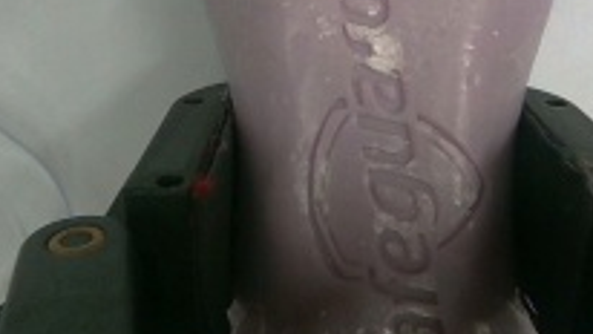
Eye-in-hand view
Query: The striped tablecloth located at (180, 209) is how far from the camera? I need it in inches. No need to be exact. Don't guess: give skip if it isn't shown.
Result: skip
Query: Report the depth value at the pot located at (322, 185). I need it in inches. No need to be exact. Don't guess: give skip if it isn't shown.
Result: skip
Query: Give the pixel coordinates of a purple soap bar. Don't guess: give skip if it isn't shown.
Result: (378, 116)
